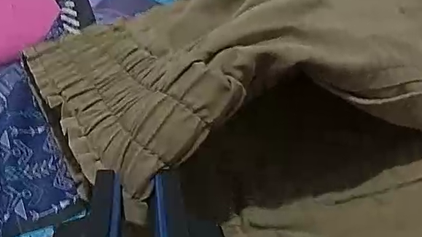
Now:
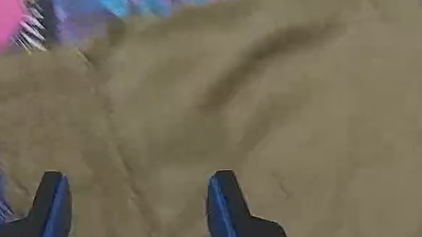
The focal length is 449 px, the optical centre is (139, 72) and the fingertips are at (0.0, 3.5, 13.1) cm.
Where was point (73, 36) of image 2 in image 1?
[110, 20]
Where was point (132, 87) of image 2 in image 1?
[179, 52]
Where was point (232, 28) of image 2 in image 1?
out of view
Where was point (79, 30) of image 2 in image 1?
[115, 14]
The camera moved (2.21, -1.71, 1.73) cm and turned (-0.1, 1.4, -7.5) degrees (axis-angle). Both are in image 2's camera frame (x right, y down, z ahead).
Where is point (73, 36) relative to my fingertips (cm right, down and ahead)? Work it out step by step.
Match in image 1: (110, 20)
Lens distortion: small
Without the rotation = (110, 20) rotated by (0.1, -1.4, 7.5) degrees = (106, 15)
Parallax in x = 106 − 73 = 33 px
Pixels from centre = 106 − 139 = -33 px
Depth = (focal length × move right − pixels from centre × move ahead) / parallax = (449 × 2.21 − (-33) × 1.73) / 33 = (992.29 − (-57.09)) / 33 = 1049.38 / 33 = 31.8 cm
Right of the camera = (x − centre x) × depth / focal length = (73 − 139) × 31.8 / 449 = -4.7 cm
Down from the camera = (y − centre y) × depth / focal length = (36 − 72) × 31.8 / 449 = -2.5 cm
Offset = (right, down, depth) − fingertips = (-4.7, -2.5, 31.8) − (0.0, 3.5, 13.1) = (-4.7, -6.0, 18.7) cm
Between the fingers? no
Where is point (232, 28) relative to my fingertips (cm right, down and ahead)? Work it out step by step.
Match in image 1: out of view, so can't triangulate
Depth ≈ 27.5 cm
Right of the camera = (x − centre x) × depth / focal length = (232 − 139) × 27.5 / 449 = 5.7 cm
Down from the camera = (y − centre y) × depth / focal length = (28 − 72) × 27.5 / 449 = -2.7 cm
Offset = (right, down, depth) − fingertips = (5.7, -2.7, 27.5) − (0.0, 3.5, 13.1) = (5.7, -6.2, 14.4) cm
Between the fingers? no
